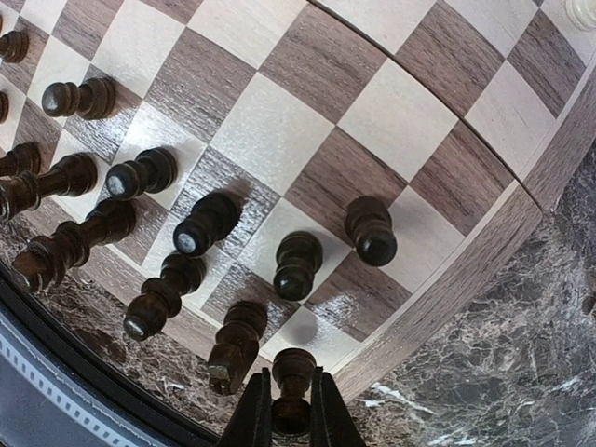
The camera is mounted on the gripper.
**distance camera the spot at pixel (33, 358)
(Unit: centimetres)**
~19.2 centimetres

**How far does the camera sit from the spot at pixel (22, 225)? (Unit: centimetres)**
~15.4 centimetres

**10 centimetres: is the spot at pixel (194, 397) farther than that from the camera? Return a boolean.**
true

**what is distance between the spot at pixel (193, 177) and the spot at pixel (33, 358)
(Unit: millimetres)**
~238 millimetres

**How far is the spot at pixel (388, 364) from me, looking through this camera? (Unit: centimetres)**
~12.6 centimetres

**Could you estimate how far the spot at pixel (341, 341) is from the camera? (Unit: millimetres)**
~123 millimetres

